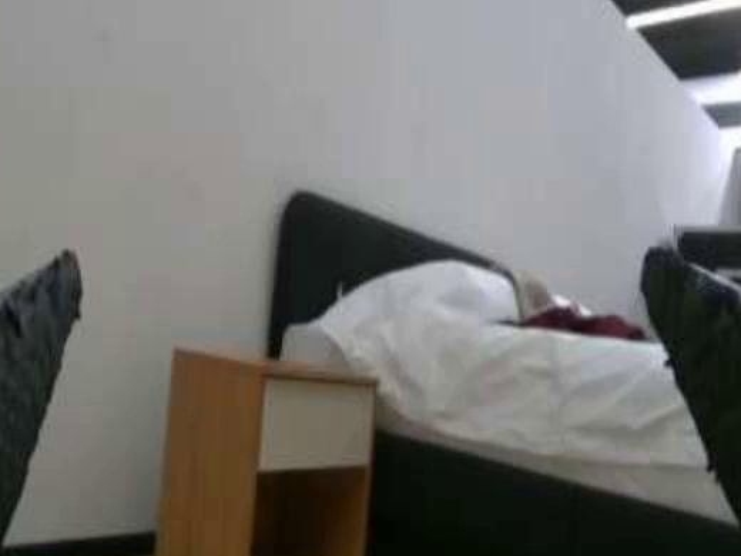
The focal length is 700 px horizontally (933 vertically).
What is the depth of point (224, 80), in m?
1.86
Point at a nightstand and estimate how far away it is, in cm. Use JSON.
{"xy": [267, 439], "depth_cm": 138.0}
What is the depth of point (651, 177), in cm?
368.9
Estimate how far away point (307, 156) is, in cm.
207.6
